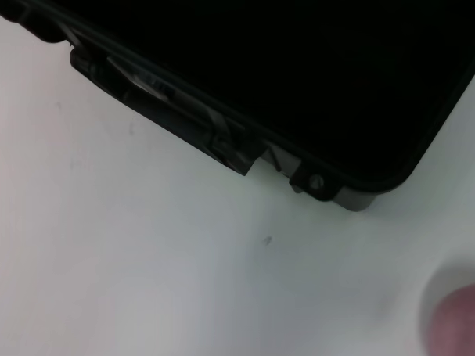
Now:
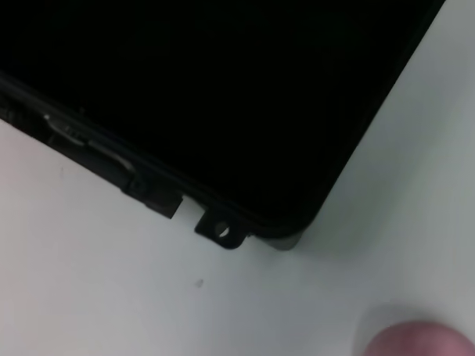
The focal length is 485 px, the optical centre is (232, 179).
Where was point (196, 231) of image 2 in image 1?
[289, 182]
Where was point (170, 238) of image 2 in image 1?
[239, 195]
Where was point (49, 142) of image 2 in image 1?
[124, 98]
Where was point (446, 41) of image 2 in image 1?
out of view
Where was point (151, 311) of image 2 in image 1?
[220, 265]
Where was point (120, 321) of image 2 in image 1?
[191, 274]
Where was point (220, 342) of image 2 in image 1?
[288, 297]
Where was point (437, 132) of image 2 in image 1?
out of view
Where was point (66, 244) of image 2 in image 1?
[138, 198]
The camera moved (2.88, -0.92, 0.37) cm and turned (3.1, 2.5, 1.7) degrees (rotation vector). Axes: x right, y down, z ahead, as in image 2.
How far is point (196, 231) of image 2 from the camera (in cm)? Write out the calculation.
Match in image 1: (289, 182)
Lens distortion: small
Corrected for the turn = (289, 182) rotated by (-3.1, -2.5, -1.7) degrees = (268, 207)
Parallax in x = 268 − 196 = 72 px
Pixels from centre = 268 − 232 = 36 px
Depth = (focal length × move right − pixels from centre × move ahead) / parallax = (485 × 2.88 − 36 × 0.37) / 72 = (1396.8 − 13.32) / 72 = 1383.48 / 72 = 19.2 cm
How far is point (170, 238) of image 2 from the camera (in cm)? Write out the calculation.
Match in image 1: (239, 195)
Lens distortion: small
Corrected for the turn = (239, 195) rotated by (-3.1, -2.5, -1.7) degrees = (219, 221)
Parallax in x = 219 − 170 = 49 px
Pixels from centre = 219 − 232 = -13 px
Depth = (focal length × move right − pixels from centre × move ahead) / parallax = (485 × 2.88 − (-13) × 0.37) / 49 = (1396.8 − (-4.81)) / 49 = 1401.61 / 49 = 28.6 cm
